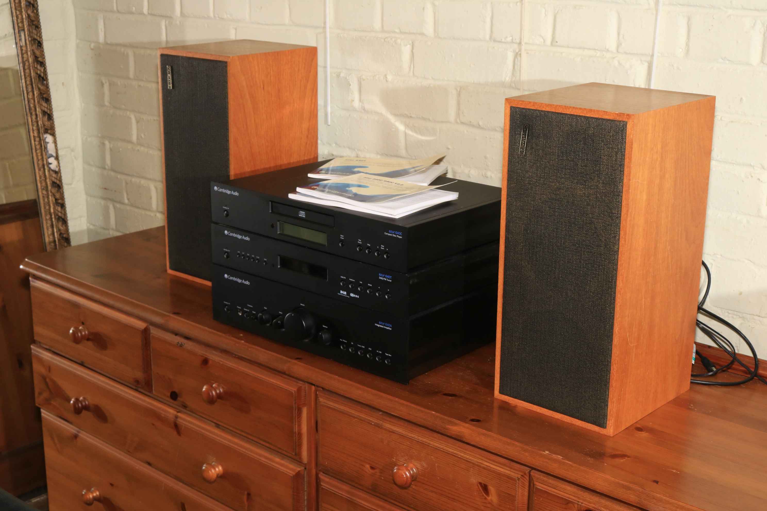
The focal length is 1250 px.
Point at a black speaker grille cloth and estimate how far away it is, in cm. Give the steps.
Position in the image: (561, 261)
Endpoints: (557, 410), (564, 114)
Size in the image = √((564 − 557)² + (410 − 114)²) = 296 px
Physical size ≈ 42.1 cm
Distance = focal length × physical size / size in the image = 1250 × 42.1 / 296 = 177.8 cm
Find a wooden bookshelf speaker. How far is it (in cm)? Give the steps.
Position in the image: (600, 249)
Endpoints: (584, 427), (618, 86)
Size in the image = √((618 − 584)² + (427 − 86)²) = 343 px
Physical size ≈ 48.6 cm
Distance = focal length × physical size / size in the image = 1250 × 48.6 / 343 = 177.1 cm
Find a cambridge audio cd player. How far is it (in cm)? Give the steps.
Position in the image: (355, 226)
Endpoints: (212, 205), (498, 233)
Size in the image = √((498 − 212)² + (233 − 205)²) = 287 px
Physical size ≈ 45.5 cm
Distance = focal length × physical size / size in the image = 1250 × 45.5 / 287 = 198.2 cm
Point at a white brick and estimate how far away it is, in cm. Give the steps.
Position in the image: (581, 70)
Endpoints: (525, 70), (647, 70)
Size in the image = 647 − 525 = 122 px
Physical size ≈ 21.3 cm
Distance = focal length × physical size / size in the image = 1250 × 21.3 / 122 = 218.2 cm
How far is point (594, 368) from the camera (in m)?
1.77
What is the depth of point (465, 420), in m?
1.83
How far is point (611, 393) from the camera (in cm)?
176.6
